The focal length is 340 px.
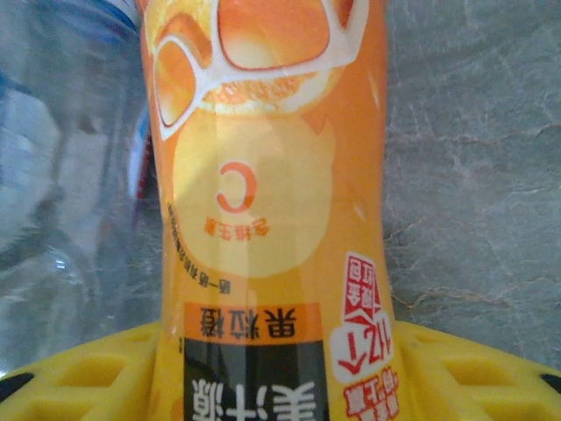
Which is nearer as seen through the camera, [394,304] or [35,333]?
[394,304]

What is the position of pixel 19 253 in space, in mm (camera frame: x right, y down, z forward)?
(-122, 21, 157)

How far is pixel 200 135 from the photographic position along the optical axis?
0.206 feet

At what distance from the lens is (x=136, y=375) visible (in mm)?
64

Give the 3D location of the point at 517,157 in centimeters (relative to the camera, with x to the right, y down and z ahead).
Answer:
(7.9, -1.7, 11.5)

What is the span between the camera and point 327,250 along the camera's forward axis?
6.1 cm

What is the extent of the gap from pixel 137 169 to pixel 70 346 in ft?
0.264

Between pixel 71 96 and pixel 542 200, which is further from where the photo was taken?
pixel 71 96

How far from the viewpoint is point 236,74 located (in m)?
0.062

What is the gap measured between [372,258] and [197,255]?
3.3cm

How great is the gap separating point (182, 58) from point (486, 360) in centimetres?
8.5

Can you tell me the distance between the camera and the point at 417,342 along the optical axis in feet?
0.251

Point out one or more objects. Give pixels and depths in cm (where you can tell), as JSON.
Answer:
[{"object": "orange juice bottle", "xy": [263, 202], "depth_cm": 6.0}, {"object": "clear bottle", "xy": [61, 158]}]

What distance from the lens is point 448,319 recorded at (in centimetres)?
11.4

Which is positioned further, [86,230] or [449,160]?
[86,230]

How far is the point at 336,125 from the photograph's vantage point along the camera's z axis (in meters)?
0.064

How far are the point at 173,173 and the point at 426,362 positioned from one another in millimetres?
63

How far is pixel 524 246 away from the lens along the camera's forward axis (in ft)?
0.366
